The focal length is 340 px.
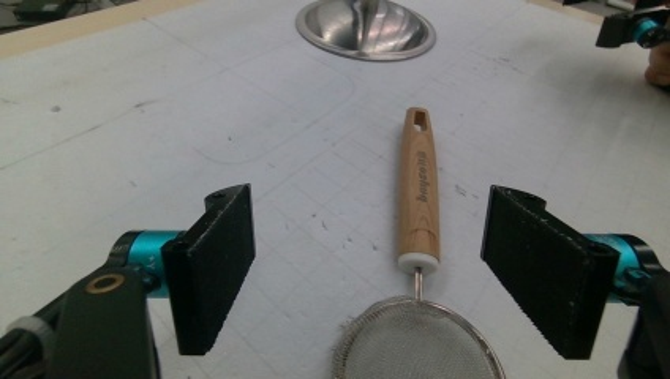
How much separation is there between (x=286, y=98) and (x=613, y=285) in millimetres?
243

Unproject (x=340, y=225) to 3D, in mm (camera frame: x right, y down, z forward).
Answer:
(3, 20, 198)

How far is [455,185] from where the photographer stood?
0.225m

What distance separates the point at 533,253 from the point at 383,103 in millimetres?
215

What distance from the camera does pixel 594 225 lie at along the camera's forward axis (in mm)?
213

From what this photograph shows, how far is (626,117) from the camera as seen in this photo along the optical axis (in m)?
0.295

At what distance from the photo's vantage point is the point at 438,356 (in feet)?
0.507

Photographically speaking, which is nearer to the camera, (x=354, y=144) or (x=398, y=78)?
(x=354, y=144)

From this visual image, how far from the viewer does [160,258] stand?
0.245 feet

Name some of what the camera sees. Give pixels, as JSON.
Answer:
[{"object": "mesh bowl", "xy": [416, 345]}]

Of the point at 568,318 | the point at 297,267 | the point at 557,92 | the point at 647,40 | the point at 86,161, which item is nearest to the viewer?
the point at 568,318

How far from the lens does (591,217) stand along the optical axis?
0.216 meters

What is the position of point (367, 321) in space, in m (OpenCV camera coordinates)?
(0.015, 0.063, 0.163)

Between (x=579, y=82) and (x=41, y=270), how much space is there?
43.5cm

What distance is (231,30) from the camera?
34.1cm

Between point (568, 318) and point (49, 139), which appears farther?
point (49, 139)

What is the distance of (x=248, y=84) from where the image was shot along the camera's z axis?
11.09 inches

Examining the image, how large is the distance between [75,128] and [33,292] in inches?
4.81
